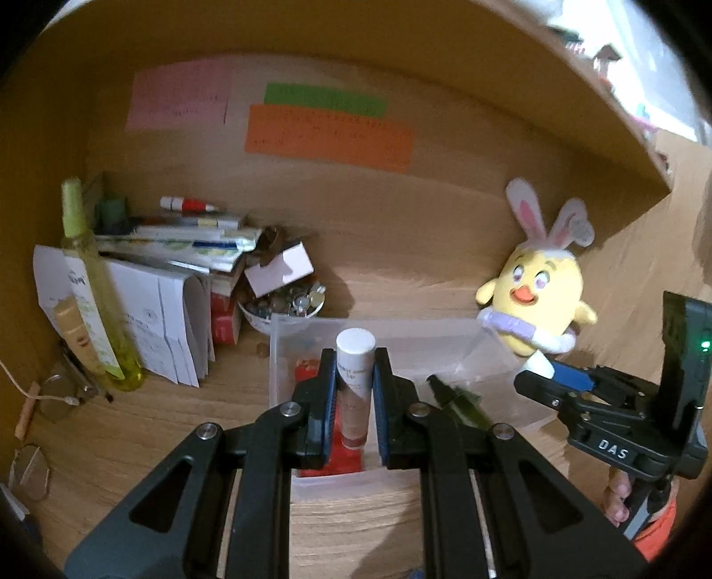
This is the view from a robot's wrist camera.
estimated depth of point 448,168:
33.6 cm
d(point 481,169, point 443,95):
12.3 cm
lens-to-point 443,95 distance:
27.8 cm
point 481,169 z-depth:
34.3 cm
